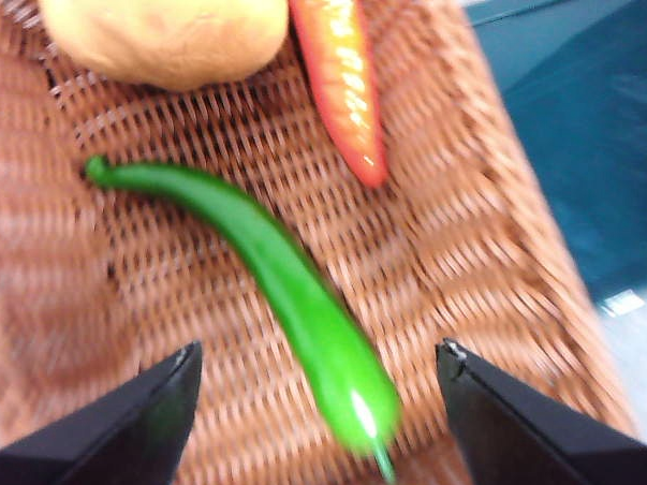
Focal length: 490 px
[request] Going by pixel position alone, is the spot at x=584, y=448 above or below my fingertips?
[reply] below
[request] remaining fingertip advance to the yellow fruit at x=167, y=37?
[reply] 8.1 centimeters
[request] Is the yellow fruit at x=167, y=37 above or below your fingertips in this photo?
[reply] above
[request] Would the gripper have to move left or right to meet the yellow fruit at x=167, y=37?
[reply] left
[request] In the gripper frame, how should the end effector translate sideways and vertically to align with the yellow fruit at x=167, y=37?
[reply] 5.6 centimeters left / 8.5 centimeters up
